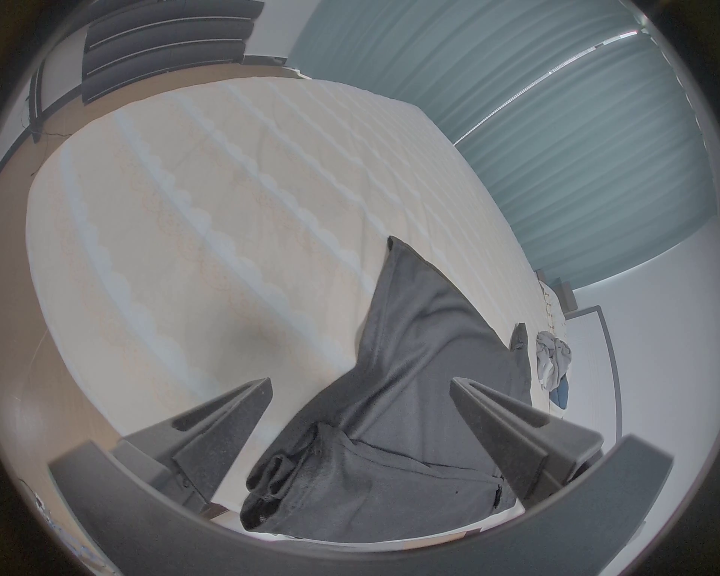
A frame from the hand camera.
Q1. Pixel (489, 202) is how far from pixel (470, 190) (m)?
A1. approximately 0.315 m

Q2. what depth is pixel (489, 202) at
[m]
A2. approximately 0.823 m

Q3. Depth reading at pixel (324, 256) (m)?
A3. approximately 0.176 m

Q4. Would you say pixel (464, 132) sits under 2 m away from the camera?
A4. yes

Q5. Using depth, how far is pixel (409, 135) from pixel (224, 311) (m)?
A5. approximately 0.632 m

Q6. I'd like the distance from the camera to pixel (409, 135). [m]
A6. approximately 0.470 m

Q7. Does pixel (224, 311) or pixel (470, 190) sit farther from the camera?
A7. pixel (470, 190)

